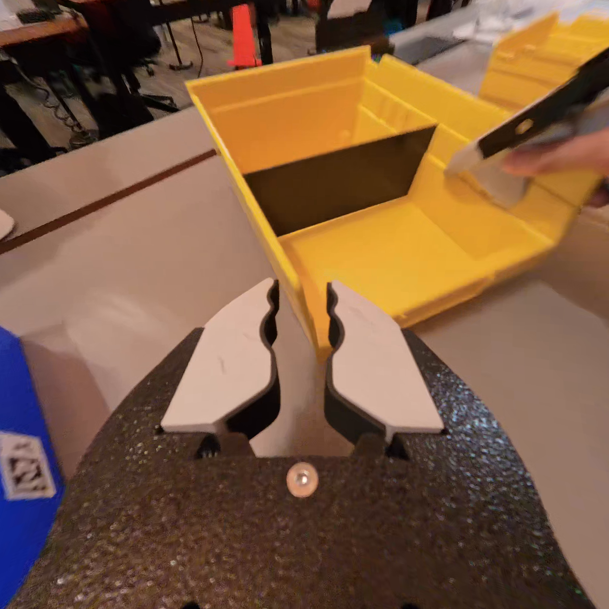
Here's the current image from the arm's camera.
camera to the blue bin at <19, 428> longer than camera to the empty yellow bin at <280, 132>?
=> No
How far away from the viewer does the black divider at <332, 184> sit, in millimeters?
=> It's 250 mm away.
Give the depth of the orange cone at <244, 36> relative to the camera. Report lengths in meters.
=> Depth: 2.441 m.
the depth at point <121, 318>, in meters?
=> Somewhere near 0.230 m.
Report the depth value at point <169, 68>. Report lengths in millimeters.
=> Roughly 2718 mm from the viewpoint.
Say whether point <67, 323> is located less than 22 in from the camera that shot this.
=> Yes
